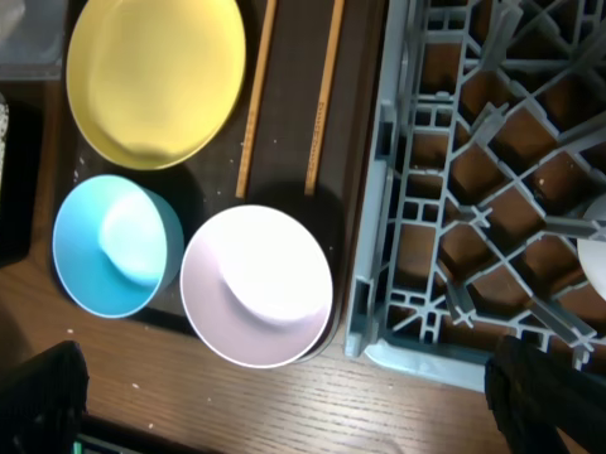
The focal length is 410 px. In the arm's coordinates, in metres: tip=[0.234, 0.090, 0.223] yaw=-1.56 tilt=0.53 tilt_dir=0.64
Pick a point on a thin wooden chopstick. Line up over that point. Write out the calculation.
Thin wooden chopstick: pixel (256, 86)
Spot straight below the gripper: (364, 288)
Offset right in the image ≈ -0.099 m
Offset up in the image ≈ 0.149 m
Image right, in the arm's axes = (cos(yaw), sin(yaw)) = (cos(-1.56), sin(-1.56)) = (0.011, -1.000)
Image up, in the arm's axes = (-sin(yaw), cos(yaw)) = (1.000, 0.011)
Move = offset right × image right + offset up × image up = -0.099 × (0.011, -1.000) + 0.149 × (1.000, 0.011) = (0.148, 0.101) m
Target = tip + move = (0.234, 0.090) + (0.148, 0.101) = (0.382, 0.191) m
Length of the move = √(0.148² + 0.101²) = 0.179 m
Lined up before the move (within 0.02 m)? 0.179 ≥ 0.02, so no
